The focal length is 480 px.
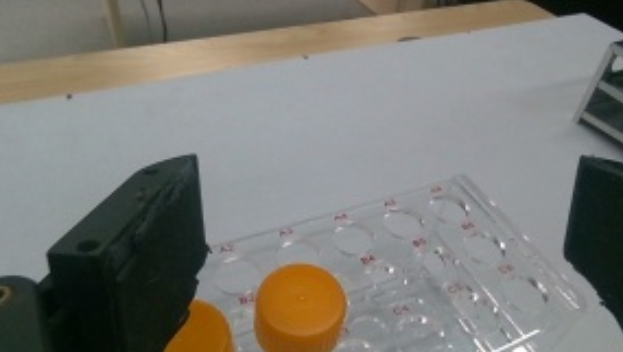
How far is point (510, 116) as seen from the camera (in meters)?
0.39

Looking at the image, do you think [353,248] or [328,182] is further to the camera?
[328,182]

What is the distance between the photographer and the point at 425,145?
1.163 ft

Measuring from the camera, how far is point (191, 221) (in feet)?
0.30

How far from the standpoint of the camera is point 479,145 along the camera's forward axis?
35.9 cm

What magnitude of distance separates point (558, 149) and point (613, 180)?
31.0cm

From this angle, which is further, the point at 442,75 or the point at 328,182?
the point at 442,75

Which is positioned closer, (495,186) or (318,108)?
(495,186)

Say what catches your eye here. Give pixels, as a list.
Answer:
- clear plastic well plate [442, 274]

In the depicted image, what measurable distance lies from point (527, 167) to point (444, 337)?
22.4 centimetres

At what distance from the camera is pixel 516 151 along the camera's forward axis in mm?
358

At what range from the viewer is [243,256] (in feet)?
0.59

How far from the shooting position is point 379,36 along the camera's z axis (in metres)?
0.54

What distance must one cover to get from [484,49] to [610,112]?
0.15m

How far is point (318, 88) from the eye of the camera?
0.40 metres

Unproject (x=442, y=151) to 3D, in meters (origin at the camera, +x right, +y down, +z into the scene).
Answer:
(0.098, -0.018, 0.350)

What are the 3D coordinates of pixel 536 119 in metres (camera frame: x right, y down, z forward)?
(0.192, -0.048, 0.393)

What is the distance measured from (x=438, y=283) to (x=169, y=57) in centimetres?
37.4
